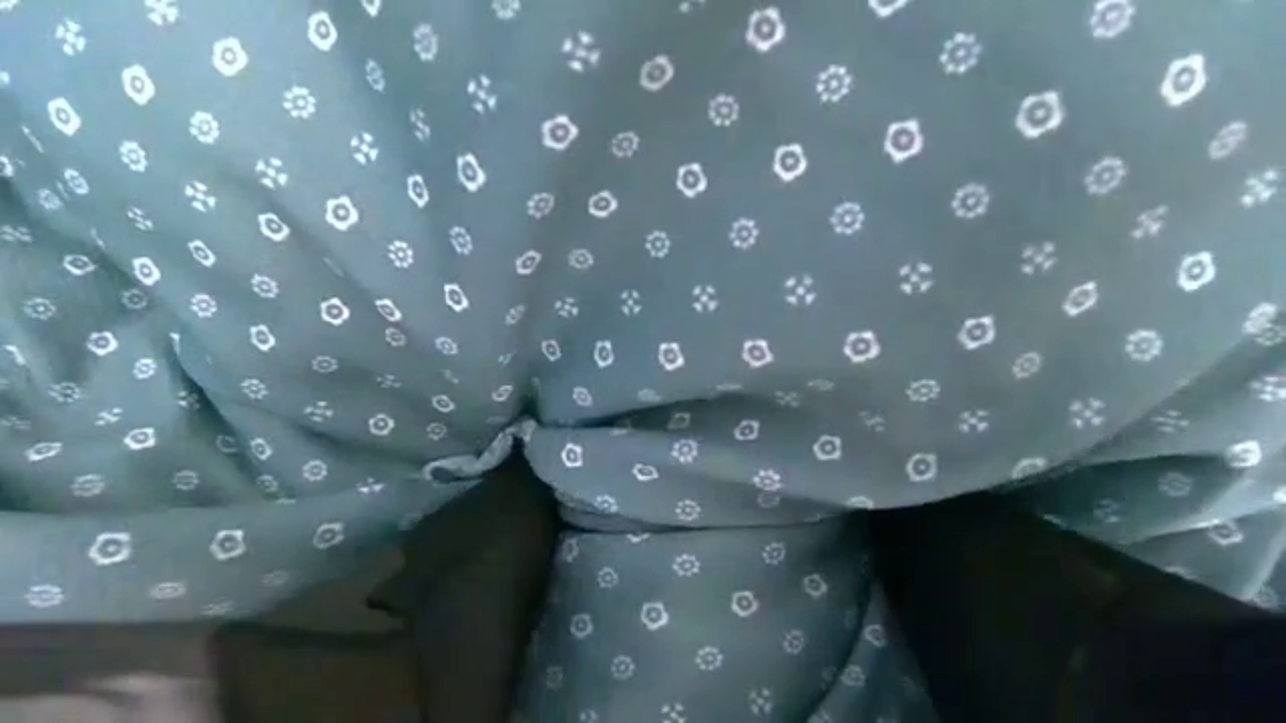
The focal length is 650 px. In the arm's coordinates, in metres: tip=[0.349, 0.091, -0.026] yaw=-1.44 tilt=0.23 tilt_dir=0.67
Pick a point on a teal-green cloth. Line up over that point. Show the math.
Teal-green cloth: at (824, 254)
Going straight down, the gripper lands at: (719, 470)
Offset right in the picture ≈ 0.012 m
Offset up in the picture ≈ 0.036 m
Picture right, in the arm's axes = (cos(yaw), sin(yaw)) = (cos(-1.44), sin(-1.44)) = (0.130, -0.991)
Picture up, in the arm's axes = (-sin(yaw), cos(yaw)) = (0.991, 0.130)
Move = offset right · picture right + offset up · picture up = 0.012 · (0.130, -0.991) + 0.036 · (0.991, 0.130) = (0.037, -0.007) m
Goal = tip + move = (0.349, 0.091) + (0.037, -0.007) = (0.386, 0.084) m
Distance to move = √(0.037² + (-0.007)²) = 0.038 m
Lined up to begin with (within 0.02 m)? 0.038 ≥ 0.02, so no
